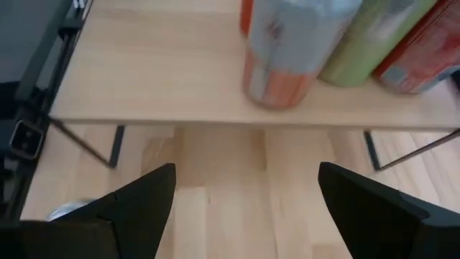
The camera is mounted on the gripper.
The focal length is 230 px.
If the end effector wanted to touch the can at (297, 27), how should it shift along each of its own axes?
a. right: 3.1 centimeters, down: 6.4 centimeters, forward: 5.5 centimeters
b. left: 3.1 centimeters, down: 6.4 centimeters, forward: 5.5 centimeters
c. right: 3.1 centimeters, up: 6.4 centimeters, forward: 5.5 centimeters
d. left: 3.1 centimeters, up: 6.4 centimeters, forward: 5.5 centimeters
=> c. right: 3.1 centimeters, up: 6.4 centimeters, forward: 5.5 centimeters
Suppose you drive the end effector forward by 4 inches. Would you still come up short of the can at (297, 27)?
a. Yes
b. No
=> b. No
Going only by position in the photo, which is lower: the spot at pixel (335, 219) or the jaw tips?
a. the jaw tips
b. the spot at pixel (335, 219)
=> b. the spot at pixel (335, 219)
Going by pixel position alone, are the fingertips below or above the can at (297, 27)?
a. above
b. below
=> b. below
